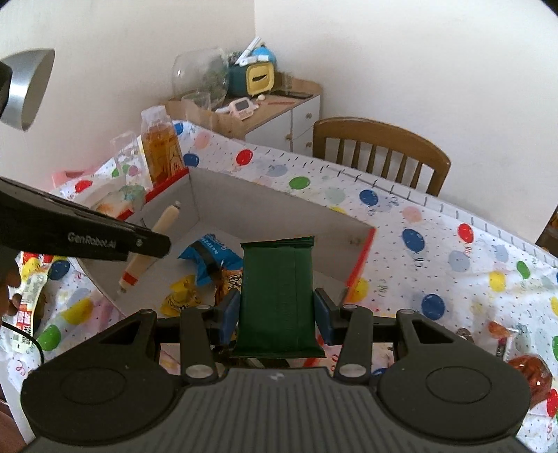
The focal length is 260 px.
[request] Is the spot at (392, 287) more remote from the camera than the spot at (315, 194)? True or false?
[reply] false
[request] Given the spot at (480, 130) and the spot at (328, 274), return the one closer to the camera.
[reply] spot at (328, 274)
[request] Can you estimate how far the spot at (315, 194) is from the spot at (328, 274)? [meters] Leave out the unit.
[reply] 0.181
[request] Which is farther out, the spot at (447, 108) or the spot at (216, 250)?
[reply] spot at (447, 108)
[request] How far is the spot at (400, 299) from where the picture was taken? [meters] Leave out the unit.
[reply] 0.311
[request] Find the real distance, not the image one, between the spot at (400, 299) and the spot at (392, 287). [meters] Leave out the unit.
[reply] 0.021
[request] In the actual world, the spot at (480, 130) is how far from the spot at (447, 108)? [meters] Leave out the unit.
[reply] 0.168
